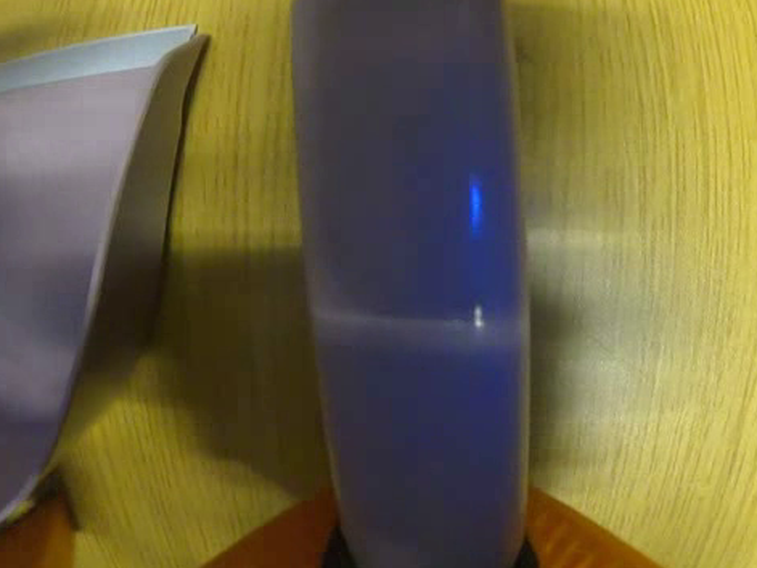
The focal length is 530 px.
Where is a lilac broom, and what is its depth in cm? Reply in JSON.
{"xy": [412, 235], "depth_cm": 7.7}
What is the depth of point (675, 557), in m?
0.163
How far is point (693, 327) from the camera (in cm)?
13.6
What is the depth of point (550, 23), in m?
0.112
